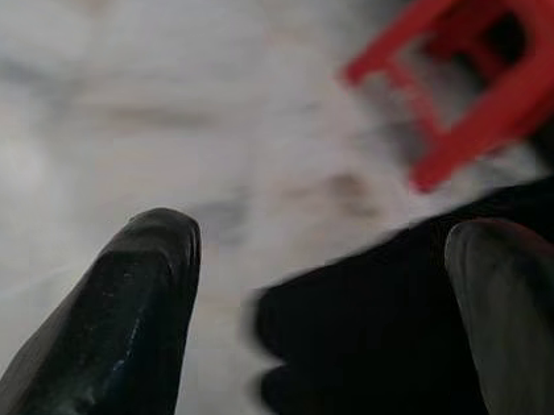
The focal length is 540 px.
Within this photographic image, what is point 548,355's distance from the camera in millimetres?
66

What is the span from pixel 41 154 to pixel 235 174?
0.992 feet

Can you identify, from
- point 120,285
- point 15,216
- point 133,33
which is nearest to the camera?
point 120,285

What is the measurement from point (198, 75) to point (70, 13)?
0.235 meters

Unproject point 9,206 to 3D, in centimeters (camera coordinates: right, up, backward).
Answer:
(-38.3, 0.2, -76.7)

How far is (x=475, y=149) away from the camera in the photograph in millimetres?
1002

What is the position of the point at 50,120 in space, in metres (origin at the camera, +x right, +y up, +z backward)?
(-0.346, 0.134, -0.817)

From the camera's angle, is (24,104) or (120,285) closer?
(120,285)

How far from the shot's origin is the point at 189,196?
2.794ft

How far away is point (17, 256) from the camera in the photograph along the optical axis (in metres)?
0.751

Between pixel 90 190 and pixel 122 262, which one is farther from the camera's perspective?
pixel 90 190

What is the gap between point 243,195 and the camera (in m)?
0.897

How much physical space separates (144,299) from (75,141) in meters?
0.814

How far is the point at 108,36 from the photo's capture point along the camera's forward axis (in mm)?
910

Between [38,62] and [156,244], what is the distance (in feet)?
2.881

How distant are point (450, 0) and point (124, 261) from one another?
1.012 metres

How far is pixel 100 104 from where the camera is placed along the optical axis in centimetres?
85.3

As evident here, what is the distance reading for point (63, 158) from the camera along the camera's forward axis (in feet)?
2.641

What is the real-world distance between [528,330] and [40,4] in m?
0.983

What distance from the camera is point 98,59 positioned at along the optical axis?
2.895ft

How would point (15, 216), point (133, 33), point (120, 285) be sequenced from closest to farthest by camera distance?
point (120, 285) < point (15, 216) < point (133, 33)

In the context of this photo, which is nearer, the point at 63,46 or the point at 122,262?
the point at 122,262

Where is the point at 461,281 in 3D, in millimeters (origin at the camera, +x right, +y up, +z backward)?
(33, -13, -94)
